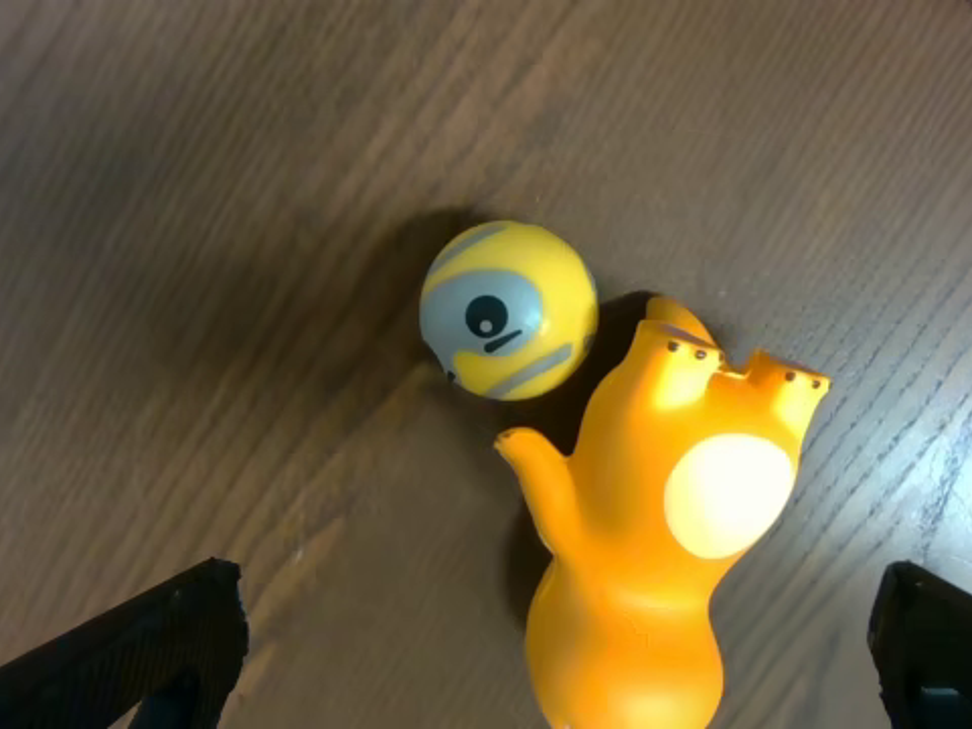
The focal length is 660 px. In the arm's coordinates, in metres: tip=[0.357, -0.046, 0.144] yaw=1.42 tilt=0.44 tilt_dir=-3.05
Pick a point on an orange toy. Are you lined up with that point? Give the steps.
Orange toy: at (653, 507)
Going straight down, the gripper lands at: (582, 468)
Gap right in the picture ≈ 0.019 m
Gap up in the picture ≈ -0.008 m
Picture right, in the arm's axes = (cos(yaw), sin(yaw)) = (cos(1.42), sin(1.42)) = (0.150, 0.989)
Picture up, in the arm's axes = (-sin(yaw), cos(yaw)) = (-0.989, 0.150)
Move = gap right × picture right + gap up × picture up = 0.019 × (0.150, 0.989) + (-0.008) × (-0.989, 0.150) = (0.011, 0.018) m
New position = tip + move = (0.357, -0.046) + (0.011, 0.018) = (0.368, -0.028) m
Distance to move = √(0.011² + 0.018²) = 0.021 m
Lined up (within 0.02 m)? 0.021 ≥ 0.02, so no
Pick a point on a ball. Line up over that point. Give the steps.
Ball: at (509, 292)
Going straight down, the gripper lands at: (582, 468)
Gap right in the picture ≈ -0.023 m
Gap up in the picture ≈ 0.052 m
Picture right, in the arm's axes = (cos(yaw), sin(yaw)) = (cos(1.42), sin(1.42)) = (0.150, 0.989)
Picture up, in the arm's axes = (-sin(yaw), cos(yaw)) = (-0.989, 0.150)
Move = gap right × picture right + gap up × picture up = -0.023 × (0.150, 0.989) + 0.052 × (-0.989, 0.150) = (-0.055, -0.015) m
New position = tip + move = (0.357, -0.046) + (-0.055, -0.015) = (0.302, -0.061) m
Distance to move = √((-0.055)² + (-0.015)²) = 0.057 m
Lined up to begin with (within 0.02 m)? 0.057 ≥ 0.02, so no
